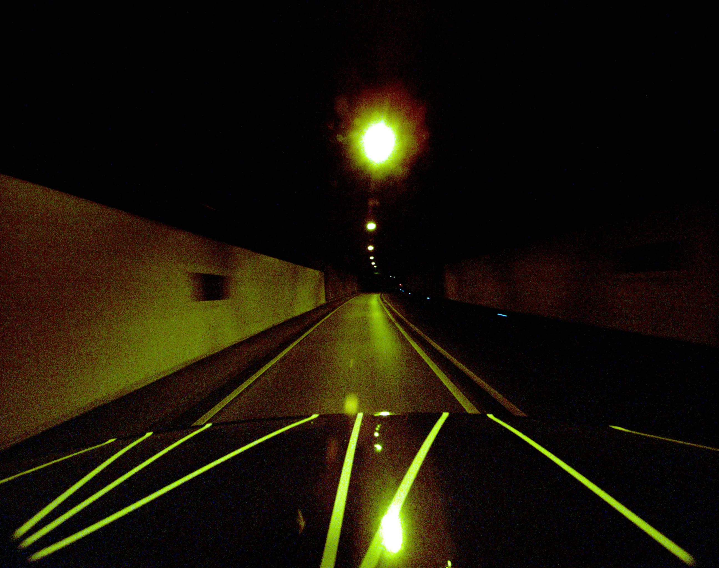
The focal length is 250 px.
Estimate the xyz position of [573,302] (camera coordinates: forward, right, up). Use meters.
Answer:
(7.43, 6.25, -0.45)

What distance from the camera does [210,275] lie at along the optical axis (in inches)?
225

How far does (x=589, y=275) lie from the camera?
270 inches

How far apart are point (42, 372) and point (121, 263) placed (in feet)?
5.18

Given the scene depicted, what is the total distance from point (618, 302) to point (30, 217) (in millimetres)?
10370

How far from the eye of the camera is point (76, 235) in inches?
121

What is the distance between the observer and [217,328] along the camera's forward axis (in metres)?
5.78

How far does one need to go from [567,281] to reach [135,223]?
1043cm

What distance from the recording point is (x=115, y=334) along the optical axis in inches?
136

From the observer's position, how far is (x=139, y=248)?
155 inches

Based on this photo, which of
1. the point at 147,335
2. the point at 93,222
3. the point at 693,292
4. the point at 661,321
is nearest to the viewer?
the point at 93,222

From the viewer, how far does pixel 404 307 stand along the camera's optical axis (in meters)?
17.2

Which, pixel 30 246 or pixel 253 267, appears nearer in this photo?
pixel 30 246

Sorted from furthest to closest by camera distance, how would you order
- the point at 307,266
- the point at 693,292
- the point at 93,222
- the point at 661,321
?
the point at 307,266 > the point at 661,321 > the point at 693,292 > the point at 93,222

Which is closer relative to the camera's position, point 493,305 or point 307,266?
point 493,305

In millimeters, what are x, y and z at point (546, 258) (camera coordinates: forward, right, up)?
(8444, 6192, 944)

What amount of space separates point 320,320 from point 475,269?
892 centimetres

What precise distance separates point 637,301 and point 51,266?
10123 millimetres

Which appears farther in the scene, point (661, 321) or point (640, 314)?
point (640, 314)

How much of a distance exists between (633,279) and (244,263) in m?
9.76

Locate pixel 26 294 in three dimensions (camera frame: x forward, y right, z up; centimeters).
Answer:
(259, -342, -8)

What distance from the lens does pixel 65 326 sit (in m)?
2.89

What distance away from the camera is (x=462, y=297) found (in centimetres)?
1626
